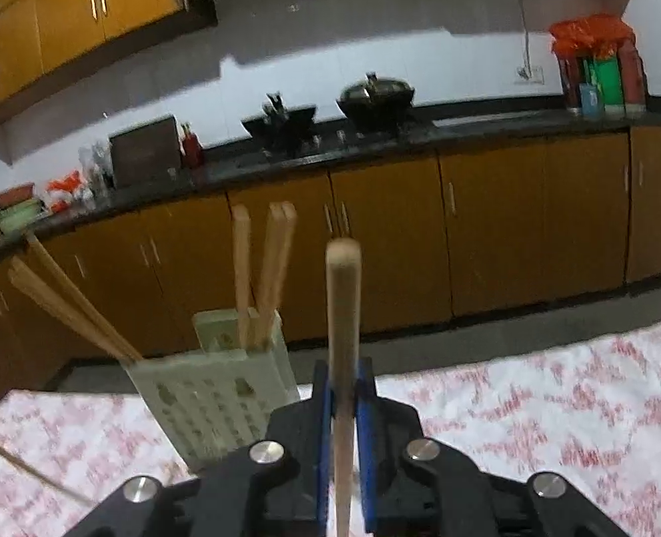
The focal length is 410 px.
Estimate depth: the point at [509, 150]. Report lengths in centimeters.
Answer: 127.2 centimeters.
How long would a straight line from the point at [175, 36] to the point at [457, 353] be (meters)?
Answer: 1.897 meters.
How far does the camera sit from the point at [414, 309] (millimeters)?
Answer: 1537 millimeters.
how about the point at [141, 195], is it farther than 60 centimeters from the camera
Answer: Yes.
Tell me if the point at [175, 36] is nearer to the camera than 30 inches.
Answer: No.
